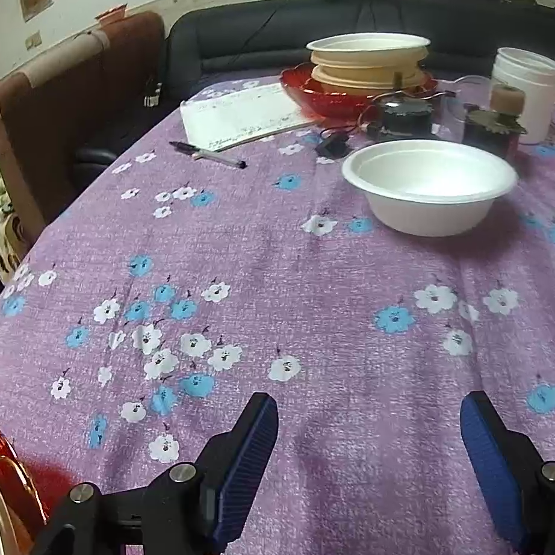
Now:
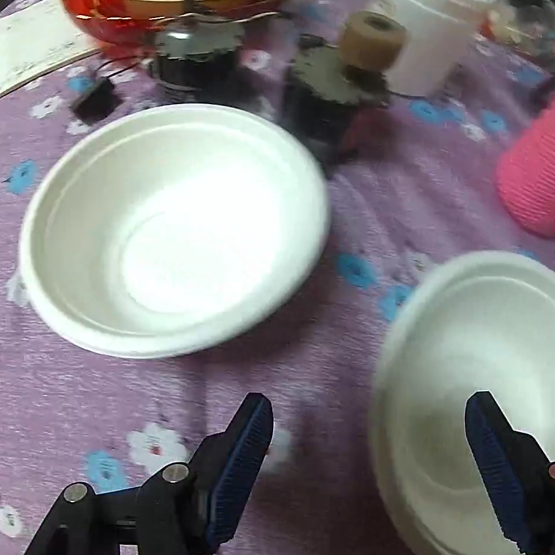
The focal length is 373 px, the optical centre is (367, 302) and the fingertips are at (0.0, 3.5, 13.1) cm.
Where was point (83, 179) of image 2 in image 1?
[365, 169]
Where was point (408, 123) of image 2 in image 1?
[535, 155]
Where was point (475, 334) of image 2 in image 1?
out of view
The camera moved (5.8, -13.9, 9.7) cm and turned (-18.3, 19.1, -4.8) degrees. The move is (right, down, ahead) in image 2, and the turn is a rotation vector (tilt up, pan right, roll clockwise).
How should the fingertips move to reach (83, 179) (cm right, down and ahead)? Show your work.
Same point in image 1: (365, 169)
Lens distortion: too large to triangulate
Estimated depth ~ 12.7 cm
Right of the camera ~ -13.1 cm
Down from the camera ~ -5.6 cm
From the fingertips = (right, down, depth) - fingertips = (-13.1, -5.6, 12.7) - (0.0, 3.5, 13.1) = (-13.1, -9.1, -0.4) cm
Between the fingers? no
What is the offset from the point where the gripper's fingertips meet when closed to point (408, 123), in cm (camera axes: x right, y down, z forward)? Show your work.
Same point in image 1: (535, 155)
Lens distortion: too large to triangulate
Estimated depth ~ 25.4 cm
Right of the camera ~ 3.1 cm
Down from the camera ~ -13.4 cm
From the fingertips = (right, down, depth) - fingertips = (3.1, -13.4, 25.4) - (0.0, 3.5, 13.1) = (3.1, -16.9, 12.3) cm
Between the fingers? no
